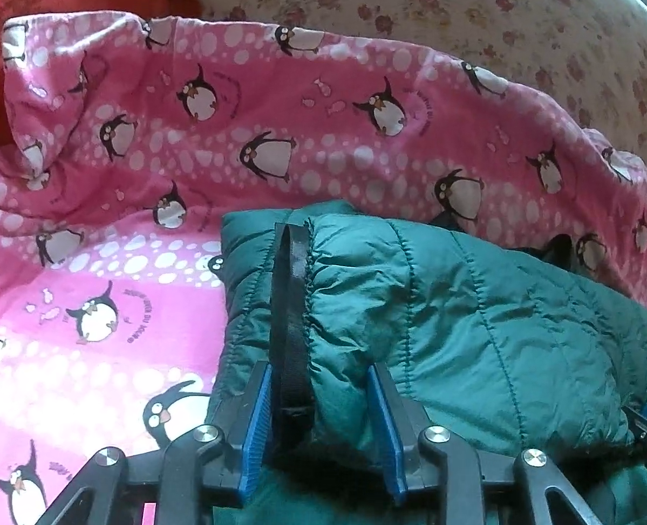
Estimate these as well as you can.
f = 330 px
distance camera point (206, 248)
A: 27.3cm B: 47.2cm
A: 27.3cm
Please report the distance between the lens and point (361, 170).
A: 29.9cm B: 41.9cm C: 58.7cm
A: 29.9cm
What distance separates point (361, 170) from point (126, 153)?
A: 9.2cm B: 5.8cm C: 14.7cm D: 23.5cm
D: 23.5cm
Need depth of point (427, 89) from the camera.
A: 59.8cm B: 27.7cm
B: 27.7cm
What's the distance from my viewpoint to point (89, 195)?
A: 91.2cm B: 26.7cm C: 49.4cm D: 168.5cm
B: 26.7cm
